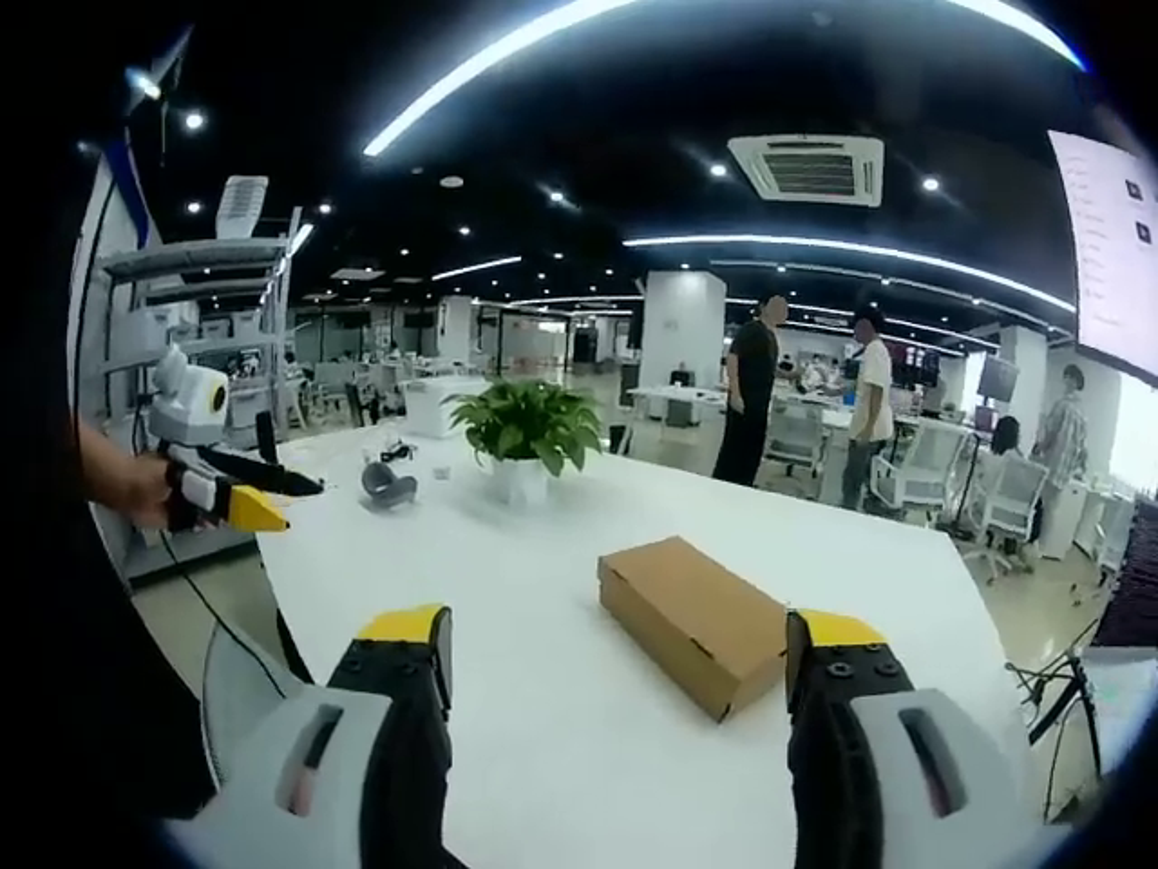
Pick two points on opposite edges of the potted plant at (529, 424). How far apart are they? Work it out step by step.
Actual span ≈ 26.0 cm
Edges: (502, 380), (560, 474)
Span in pixels = √((560 - 502)² + (474 - 380)²) = 110 px
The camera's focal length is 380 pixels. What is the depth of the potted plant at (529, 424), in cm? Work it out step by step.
Distance from the camera = focal length × actual span / span in pixels = 380 × 26.0 / 110 = 89.8 cm
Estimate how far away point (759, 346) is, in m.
2.465
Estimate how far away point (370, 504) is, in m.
0.830
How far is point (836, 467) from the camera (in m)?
2.748
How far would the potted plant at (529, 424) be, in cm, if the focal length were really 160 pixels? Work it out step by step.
Distance from the camera = focal length × actual span / span in pixels = 160 × 26.0 / 110 = 37.8 cm
